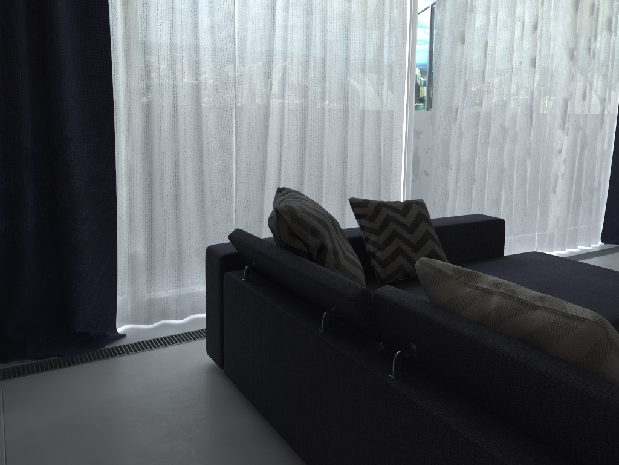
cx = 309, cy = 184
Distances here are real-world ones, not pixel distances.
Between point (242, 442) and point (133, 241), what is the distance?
1195 millimetres

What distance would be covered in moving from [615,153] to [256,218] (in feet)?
10.6

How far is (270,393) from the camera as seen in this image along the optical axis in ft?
5.64

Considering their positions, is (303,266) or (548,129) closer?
(303,266)

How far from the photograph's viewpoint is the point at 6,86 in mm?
2115

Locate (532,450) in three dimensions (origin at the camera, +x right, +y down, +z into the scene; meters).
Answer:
(0.40, 0.48, 0.96)

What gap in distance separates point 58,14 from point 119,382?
4.83 feet

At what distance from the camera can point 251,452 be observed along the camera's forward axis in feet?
5.39

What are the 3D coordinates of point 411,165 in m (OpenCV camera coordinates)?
(0.66, -0.12, 3.45)

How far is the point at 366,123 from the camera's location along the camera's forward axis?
3161 mm

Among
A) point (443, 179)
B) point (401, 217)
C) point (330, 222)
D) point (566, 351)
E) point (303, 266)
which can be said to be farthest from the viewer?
point (443, 179)

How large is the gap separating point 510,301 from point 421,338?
236 millimetres

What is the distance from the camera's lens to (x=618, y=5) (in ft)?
13.6

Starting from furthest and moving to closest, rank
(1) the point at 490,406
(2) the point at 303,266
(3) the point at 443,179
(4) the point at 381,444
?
1. (3) the point at 443,179
2. (2) the point at 303,266
3. (4) the point at 381,444
4. (1) the point at 490,406

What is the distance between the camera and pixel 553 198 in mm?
3993

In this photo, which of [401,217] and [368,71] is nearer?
[401,217]

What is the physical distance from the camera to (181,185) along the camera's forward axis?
2.59m

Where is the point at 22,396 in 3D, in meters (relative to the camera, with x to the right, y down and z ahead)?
(-1.04, 0.77, 1.94)

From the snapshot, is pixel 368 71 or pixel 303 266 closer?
pixel 303 266

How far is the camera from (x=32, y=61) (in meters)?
2.19

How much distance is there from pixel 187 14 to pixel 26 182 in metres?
1.04

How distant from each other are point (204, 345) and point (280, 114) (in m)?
1.21

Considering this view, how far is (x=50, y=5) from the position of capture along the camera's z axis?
7.00 feet
